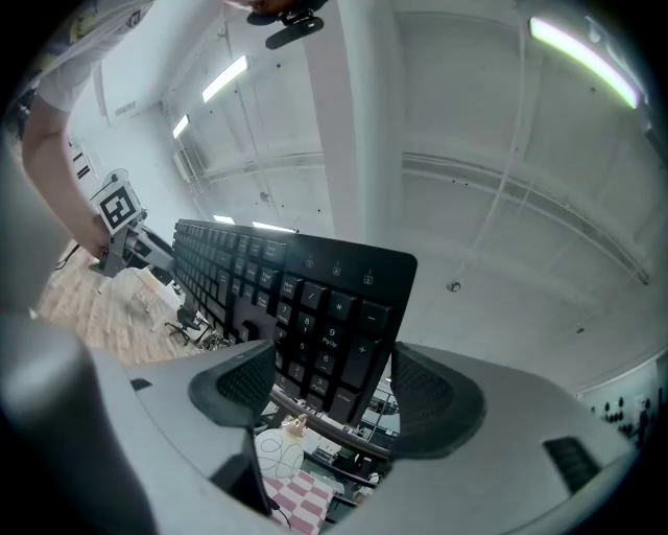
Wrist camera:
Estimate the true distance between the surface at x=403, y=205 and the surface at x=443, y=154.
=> The distance from the surface at x=403, y=205 to the surface at x=443, y=154 is 83 centimetres.
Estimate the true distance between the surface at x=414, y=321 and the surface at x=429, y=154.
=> The distance from the surface at x=414, y=321 to the surface at x=429, y=154 is 356 centimetres.
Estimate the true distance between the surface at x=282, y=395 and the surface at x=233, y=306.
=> The distance from the surface at x=282, y=395 to the surface at x=233, y=306 is 108 centimetres.
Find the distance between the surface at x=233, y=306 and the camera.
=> From where the picture was taken, the surface at x=233, y=306 is about 11 centimetres away.
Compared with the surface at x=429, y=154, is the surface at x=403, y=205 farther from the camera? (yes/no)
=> Yes.
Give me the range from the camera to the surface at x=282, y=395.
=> The picture puts the surface at x=282, y=395 at a depth of 81 centimetres.
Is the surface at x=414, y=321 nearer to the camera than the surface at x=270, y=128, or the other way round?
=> Of the surface at x=270, y=128 and the surface at x=414, y=321, the lower depth value goes to the surface at x=270, y=128.
